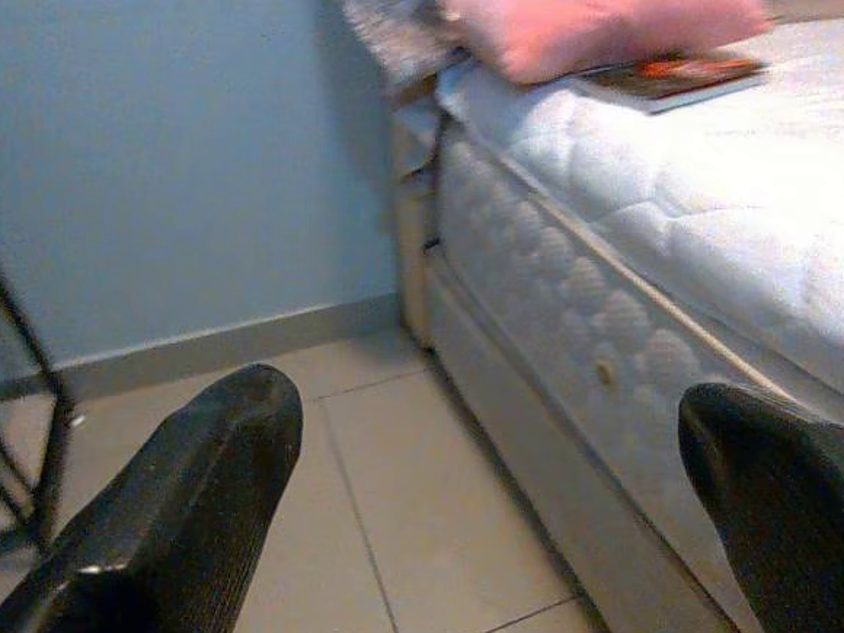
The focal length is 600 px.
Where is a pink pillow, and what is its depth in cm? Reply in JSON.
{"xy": [536, 40], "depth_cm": 70.5}
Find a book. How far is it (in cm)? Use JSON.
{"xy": [671, 80], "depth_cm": 70.7}
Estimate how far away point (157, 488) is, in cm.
6.4
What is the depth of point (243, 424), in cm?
7.8
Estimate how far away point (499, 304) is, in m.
0.833
